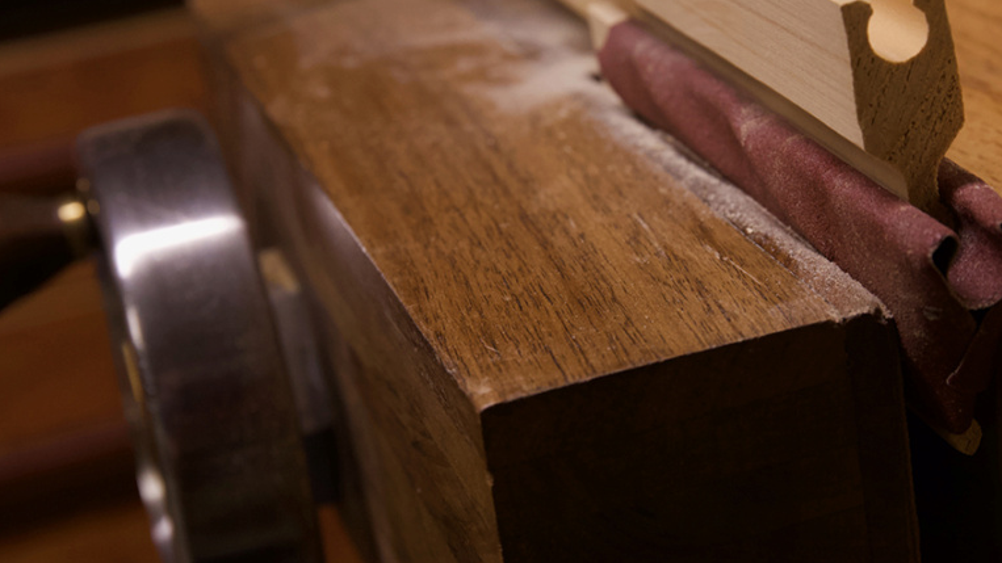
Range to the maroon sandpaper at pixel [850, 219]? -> 16.0 inches
